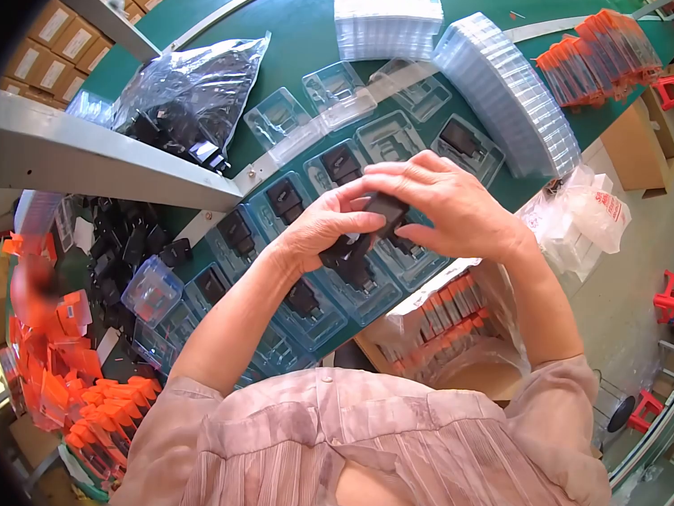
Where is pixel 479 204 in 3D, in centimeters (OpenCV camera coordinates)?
(12.1, -4.4, 21.2)

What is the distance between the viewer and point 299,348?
447mm

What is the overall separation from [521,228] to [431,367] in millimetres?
775

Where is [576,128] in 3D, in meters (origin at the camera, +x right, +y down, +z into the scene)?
(0.632, -0.358, 0.475)

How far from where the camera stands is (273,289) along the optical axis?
0.981ft

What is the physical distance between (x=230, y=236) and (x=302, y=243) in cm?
19.7

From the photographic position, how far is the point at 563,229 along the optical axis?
99.9 centimetres

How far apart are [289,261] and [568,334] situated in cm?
32.1

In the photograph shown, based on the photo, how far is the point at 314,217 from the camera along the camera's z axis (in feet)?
0.926

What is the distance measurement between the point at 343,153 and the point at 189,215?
33.3cm

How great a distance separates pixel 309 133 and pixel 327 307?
289 millimetres

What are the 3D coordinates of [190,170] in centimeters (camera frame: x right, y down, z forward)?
(-17.9, -9.8, 28.5)

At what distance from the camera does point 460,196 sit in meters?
0.215

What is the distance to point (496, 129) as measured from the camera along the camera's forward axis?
1.267ft

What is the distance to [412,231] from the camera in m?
0.265

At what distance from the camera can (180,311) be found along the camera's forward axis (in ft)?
1.489

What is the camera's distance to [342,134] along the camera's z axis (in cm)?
42.3

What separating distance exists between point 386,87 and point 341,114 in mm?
90
